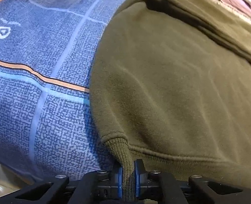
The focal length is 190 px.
[INFO] the olive-green fleece sweatshirt @ 183,87 depth estimate: 21.9 centimetres
[INFO] camera-to-point at 93,187 distance: 8.6 centimetres
[INFO] range to the point at 19,125: 17.3 centimetres
[INFO] measured depth of the point at 184,101: 20.6 centimetres
[INFO] farther of the point at 56,162 and the point at 148,62: the point at 148,62
[INFO] nearest pick (the point at 225,50, the point at 224,2): the point at 225,50
[INFO] the point at 184,101 / the olive-green fleece sweatshirt @ 183,87 distance: 2.1 centimetres
